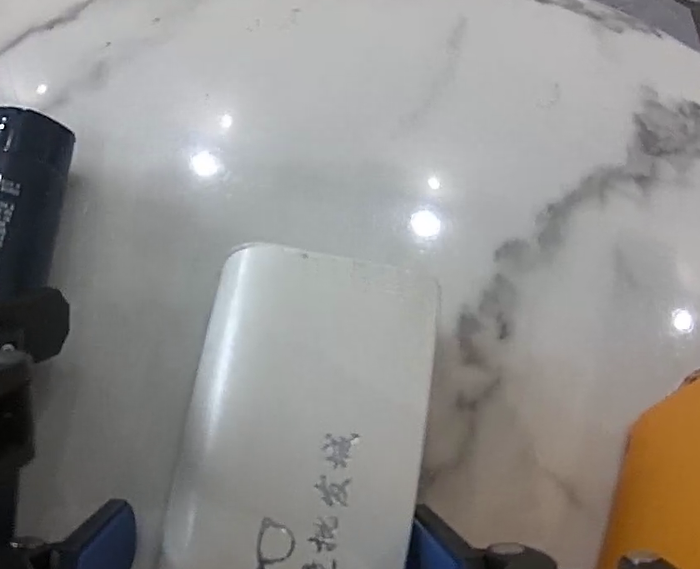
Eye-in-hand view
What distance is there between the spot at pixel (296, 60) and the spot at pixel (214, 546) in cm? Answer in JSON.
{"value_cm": 17.9}

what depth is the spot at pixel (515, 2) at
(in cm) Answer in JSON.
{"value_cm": 27.2}

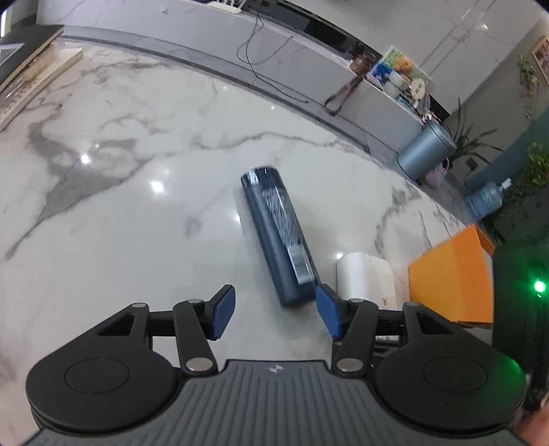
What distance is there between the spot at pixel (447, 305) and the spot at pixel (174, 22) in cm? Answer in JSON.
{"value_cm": 171.3}

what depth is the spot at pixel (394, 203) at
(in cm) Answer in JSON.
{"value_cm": 39.1}

